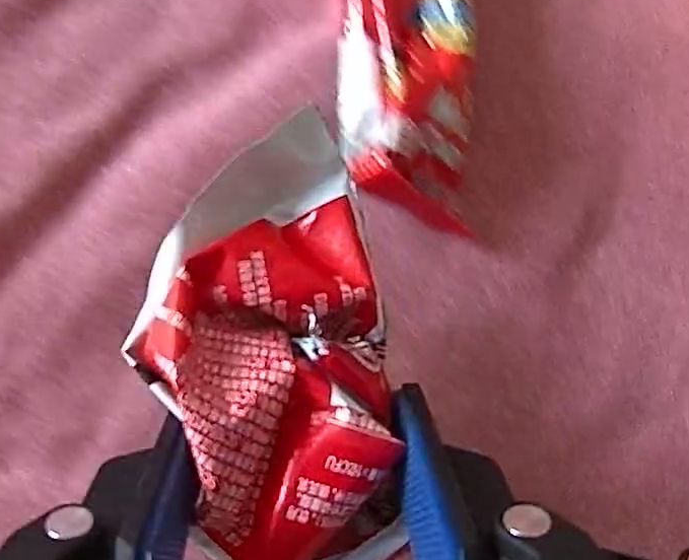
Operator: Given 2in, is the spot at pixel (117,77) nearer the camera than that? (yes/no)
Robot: No
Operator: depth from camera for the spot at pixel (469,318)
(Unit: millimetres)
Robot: 162mm
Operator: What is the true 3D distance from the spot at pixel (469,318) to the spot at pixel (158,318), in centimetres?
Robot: 8.9cm
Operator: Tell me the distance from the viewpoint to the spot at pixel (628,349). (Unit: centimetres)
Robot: 17.6cm
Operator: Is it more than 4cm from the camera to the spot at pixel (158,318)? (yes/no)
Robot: Yes
